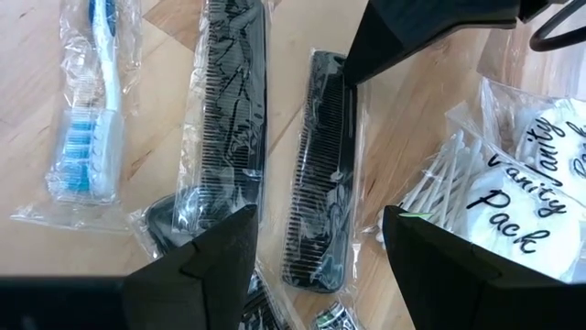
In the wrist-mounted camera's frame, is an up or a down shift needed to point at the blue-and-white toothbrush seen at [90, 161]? Up.
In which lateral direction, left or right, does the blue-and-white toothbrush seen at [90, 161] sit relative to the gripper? Left.
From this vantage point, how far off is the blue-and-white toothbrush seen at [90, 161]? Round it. 12 cm.
